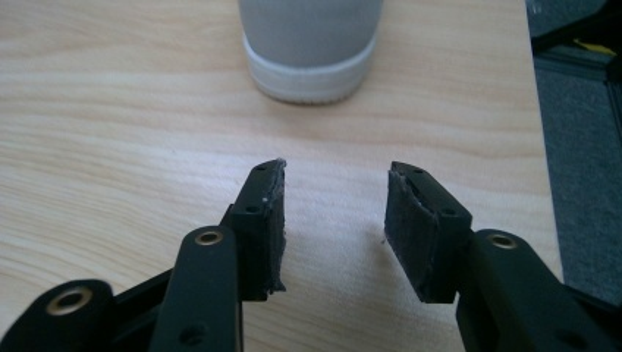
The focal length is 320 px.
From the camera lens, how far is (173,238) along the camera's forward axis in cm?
11.9

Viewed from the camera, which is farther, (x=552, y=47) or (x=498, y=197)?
(x=552, y=47)

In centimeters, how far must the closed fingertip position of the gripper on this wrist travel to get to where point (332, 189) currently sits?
1.6

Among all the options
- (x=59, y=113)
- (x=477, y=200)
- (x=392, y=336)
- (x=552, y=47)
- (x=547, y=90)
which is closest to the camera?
(x=392, y=336)

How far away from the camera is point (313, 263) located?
11.4cm

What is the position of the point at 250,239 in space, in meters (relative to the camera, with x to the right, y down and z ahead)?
(-0.014, 0.015, 0.073)

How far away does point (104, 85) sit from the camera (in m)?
0.159

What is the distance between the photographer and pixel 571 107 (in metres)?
0.999

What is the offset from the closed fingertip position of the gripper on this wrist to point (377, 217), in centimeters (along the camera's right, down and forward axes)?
(1.7, 1.0, 1.0)

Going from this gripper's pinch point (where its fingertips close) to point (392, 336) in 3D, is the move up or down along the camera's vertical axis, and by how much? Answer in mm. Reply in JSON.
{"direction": "down", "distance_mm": 45}

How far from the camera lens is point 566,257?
30.42 inches

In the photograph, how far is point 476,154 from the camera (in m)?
0.135

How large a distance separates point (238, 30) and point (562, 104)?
119.0cm

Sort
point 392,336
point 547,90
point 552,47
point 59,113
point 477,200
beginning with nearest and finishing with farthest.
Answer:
point 392,336
point 477,200
point 59,113
point 547,90
point 552,47

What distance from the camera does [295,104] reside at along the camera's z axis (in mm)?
150

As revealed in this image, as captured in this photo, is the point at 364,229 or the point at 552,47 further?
the point at 552,47

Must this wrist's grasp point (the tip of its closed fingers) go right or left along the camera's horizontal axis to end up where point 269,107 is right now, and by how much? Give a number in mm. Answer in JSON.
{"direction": "left", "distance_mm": 28}

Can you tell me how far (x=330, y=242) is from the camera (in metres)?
0.117

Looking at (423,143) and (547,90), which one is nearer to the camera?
(423,143)

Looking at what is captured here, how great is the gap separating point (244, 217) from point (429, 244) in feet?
0.139

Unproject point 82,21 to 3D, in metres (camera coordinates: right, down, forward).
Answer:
(-0.134, -0.091, 0.186)

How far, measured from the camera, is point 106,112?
15.0 cm

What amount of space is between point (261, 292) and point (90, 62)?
0.541 ft

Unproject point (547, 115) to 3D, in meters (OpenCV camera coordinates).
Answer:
(0.741, -0.189, 0.987)

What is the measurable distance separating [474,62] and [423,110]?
0.045 metres

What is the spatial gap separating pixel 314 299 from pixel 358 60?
9.7 centimetres

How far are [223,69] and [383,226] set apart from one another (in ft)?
0.366
